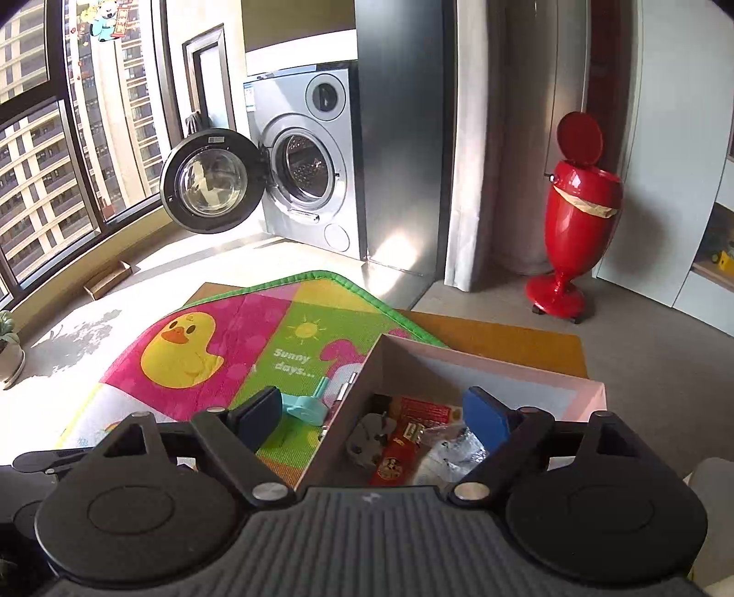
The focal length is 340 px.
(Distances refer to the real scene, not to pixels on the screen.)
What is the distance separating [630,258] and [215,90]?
2.167 metres

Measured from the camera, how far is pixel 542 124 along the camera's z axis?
938 millimetres

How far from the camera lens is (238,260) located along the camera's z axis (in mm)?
1536

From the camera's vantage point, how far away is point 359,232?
135.4cm

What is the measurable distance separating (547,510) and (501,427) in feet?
0.156

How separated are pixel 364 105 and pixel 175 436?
118.1cm

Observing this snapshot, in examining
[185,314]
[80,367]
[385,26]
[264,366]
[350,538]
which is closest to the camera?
[350,538]

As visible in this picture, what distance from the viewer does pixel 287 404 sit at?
0.924ft

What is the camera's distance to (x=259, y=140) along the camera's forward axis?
4.413 feet

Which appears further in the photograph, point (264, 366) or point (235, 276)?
point (235, 276)

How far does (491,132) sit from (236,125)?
1.194 meters

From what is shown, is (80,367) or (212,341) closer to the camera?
(212,341)

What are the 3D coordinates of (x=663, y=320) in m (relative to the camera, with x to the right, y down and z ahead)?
(1.267, 0.048, 1.083)

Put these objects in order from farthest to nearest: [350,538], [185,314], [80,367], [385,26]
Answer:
[80,367]
[385,26]
[185,314]
[350,538]

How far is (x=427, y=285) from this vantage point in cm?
130.5

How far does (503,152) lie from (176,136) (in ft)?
6.177

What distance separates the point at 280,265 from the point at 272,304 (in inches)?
44.16

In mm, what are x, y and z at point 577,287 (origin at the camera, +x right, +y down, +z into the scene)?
(874, -93, 1264)

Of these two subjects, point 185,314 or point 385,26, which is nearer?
point 185,314

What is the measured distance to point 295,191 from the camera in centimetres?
148.0

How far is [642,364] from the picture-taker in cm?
94.0

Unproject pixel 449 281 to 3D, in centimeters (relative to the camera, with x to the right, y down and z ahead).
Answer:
(29.5, -10.8, 127.3)

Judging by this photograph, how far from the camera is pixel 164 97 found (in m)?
1.499
